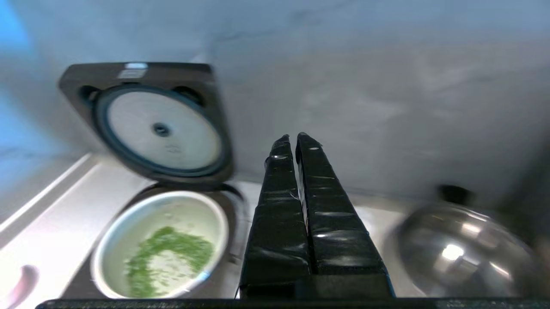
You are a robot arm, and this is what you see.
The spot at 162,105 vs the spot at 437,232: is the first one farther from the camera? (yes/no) No.
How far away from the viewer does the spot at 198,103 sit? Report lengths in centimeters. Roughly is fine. 44
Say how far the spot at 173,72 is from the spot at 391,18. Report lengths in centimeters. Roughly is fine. 39
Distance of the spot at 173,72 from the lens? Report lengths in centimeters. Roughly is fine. 41
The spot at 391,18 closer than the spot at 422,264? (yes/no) Yes.
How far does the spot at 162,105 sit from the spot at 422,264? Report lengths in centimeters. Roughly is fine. 62
